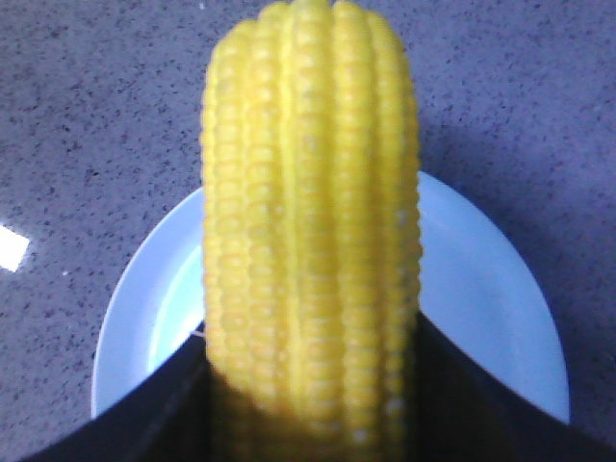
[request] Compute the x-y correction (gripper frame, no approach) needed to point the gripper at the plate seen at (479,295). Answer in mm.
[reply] right 67 millimeters / down 26 millimeters
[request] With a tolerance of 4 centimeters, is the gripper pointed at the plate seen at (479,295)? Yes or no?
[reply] no
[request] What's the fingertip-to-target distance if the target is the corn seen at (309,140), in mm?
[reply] 57 millimeters
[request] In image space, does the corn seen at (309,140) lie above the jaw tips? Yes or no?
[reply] yes
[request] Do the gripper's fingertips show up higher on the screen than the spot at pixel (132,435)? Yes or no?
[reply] yes
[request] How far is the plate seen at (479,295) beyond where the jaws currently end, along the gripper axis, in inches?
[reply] 2.8 inches
